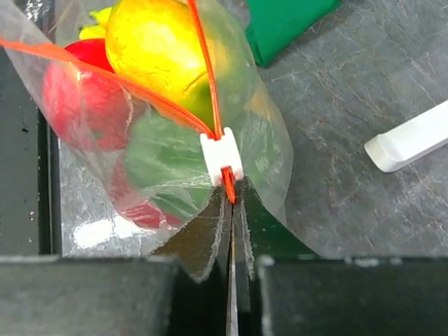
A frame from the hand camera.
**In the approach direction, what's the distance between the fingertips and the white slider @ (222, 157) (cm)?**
1.0 cm

